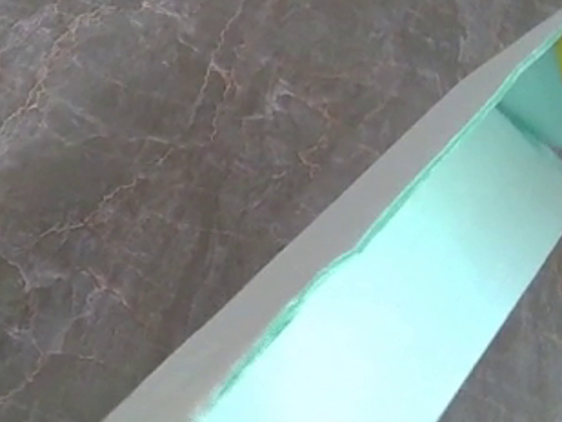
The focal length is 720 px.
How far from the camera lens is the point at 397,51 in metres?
0.377

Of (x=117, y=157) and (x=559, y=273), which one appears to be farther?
(x=559, y=273)

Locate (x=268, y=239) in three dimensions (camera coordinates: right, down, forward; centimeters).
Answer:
(-0.5, 1.1, 27.7)

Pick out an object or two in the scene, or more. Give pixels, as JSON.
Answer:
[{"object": "paper box", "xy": [404, 299]}]

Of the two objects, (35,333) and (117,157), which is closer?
(35,333)

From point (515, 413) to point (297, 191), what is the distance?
116mm

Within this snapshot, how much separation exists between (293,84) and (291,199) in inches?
2.59

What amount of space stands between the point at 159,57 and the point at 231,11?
0.054 metres

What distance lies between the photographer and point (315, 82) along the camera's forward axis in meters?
0.340

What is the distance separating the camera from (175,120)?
0.294 metres

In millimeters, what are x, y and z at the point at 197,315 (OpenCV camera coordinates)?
(-29, 36, 246)

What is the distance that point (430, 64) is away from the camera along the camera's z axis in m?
0.381

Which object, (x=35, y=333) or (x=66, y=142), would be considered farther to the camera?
(x=66, y=142)

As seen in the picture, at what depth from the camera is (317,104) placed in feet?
1.090

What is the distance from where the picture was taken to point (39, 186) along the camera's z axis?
0.251m

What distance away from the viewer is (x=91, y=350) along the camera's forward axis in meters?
0.224

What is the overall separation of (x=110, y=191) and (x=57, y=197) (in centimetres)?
2.0

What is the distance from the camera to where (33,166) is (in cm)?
25.5
